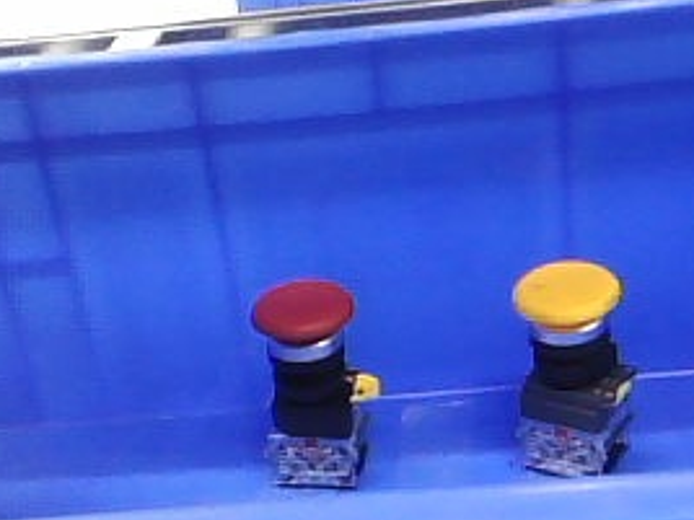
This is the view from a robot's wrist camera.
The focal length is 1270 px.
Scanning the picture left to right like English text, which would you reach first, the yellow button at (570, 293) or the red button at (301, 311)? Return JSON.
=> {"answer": "the red button"}
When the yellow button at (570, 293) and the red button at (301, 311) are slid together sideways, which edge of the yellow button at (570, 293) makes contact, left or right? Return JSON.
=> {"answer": "left"}
